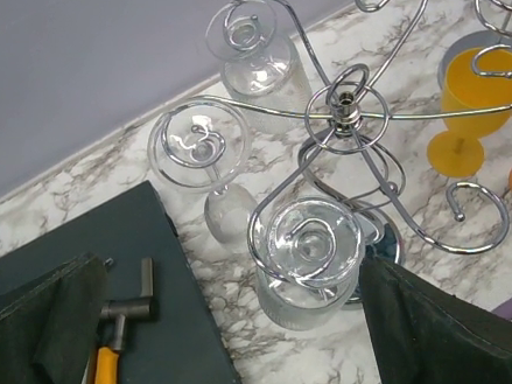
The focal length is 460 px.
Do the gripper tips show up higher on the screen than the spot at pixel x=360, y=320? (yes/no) Yes.
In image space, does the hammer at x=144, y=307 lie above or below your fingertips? Below.
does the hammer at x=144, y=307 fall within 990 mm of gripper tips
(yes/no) Yes.
